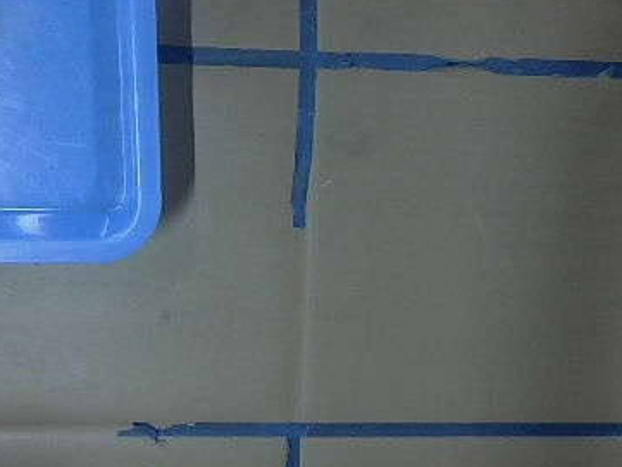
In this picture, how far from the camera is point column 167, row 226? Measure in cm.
About 49 centimetres from the camera.

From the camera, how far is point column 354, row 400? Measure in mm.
Point column 354, row 400 sits about 526 millimetres away.

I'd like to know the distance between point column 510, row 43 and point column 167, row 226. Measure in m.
About 0.23 metres.

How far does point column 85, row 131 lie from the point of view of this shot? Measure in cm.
Point column 85, row 131 sits about 47 centimetres away.

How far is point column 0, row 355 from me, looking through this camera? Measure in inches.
Its depth is about 20 inches.

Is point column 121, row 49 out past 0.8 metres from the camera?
nope

